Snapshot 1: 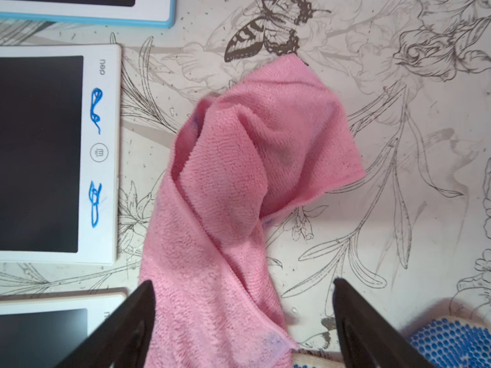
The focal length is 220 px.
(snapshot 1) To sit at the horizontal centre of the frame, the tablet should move right.
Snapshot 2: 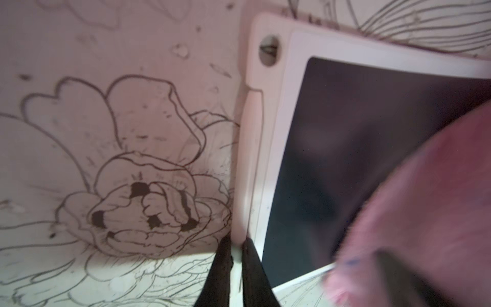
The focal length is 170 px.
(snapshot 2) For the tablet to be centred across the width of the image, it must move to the left.
